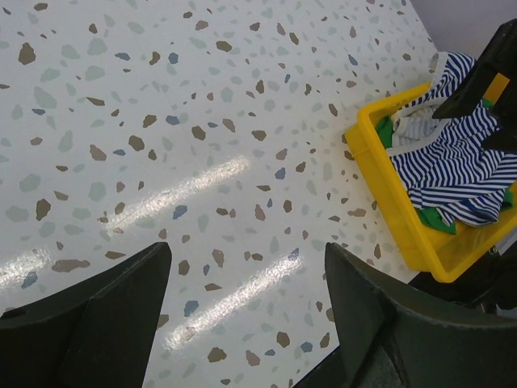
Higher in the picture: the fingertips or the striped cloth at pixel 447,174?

In the picture, the striped cloth at pixel 447,174 appears higher than the fingertips.

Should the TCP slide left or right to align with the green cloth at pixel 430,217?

Right.

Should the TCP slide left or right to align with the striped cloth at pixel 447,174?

Right.

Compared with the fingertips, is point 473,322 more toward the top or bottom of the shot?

Point 473,322 is closer to the bottom edge than the fingertips.

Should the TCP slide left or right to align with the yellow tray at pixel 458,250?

Right.

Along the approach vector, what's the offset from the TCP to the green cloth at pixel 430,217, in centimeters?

Roughly 20.6 cm.

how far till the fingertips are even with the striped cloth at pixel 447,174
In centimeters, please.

The striped cloth at pixel 447,174 is 26.1 cm ahead.

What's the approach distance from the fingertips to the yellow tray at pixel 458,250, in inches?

Roughly 6.1 in.

